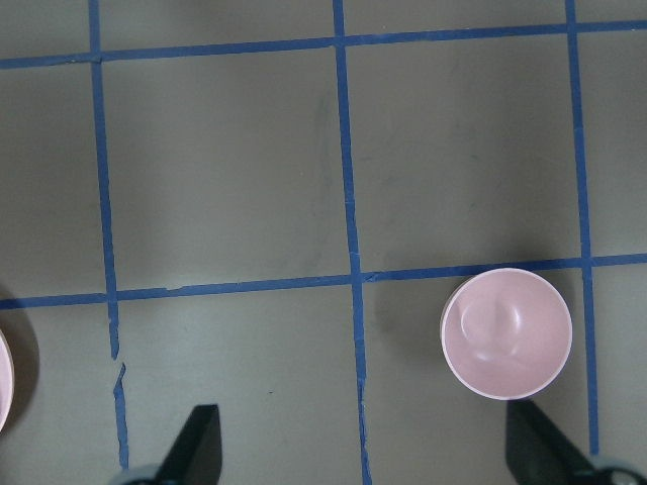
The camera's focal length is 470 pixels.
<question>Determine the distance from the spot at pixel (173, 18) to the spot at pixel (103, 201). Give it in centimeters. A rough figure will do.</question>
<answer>Looks like 19 cm.</answer>
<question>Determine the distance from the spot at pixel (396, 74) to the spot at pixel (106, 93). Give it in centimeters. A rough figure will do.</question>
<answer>Looks like 28 cm.</answer>
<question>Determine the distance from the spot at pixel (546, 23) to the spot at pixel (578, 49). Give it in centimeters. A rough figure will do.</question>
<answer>Looks like 4 cm.</answer>
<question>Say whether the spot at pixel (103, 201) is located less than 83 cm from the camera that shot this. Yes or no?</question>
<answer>yes</answer>
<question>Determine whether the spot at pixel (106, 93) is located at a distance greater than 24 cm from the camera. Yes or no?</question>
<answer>yes</answer>
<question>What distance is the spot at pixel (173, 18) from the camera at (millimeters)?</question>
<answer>Roughly 456 mm from the viewpoint.</answer>
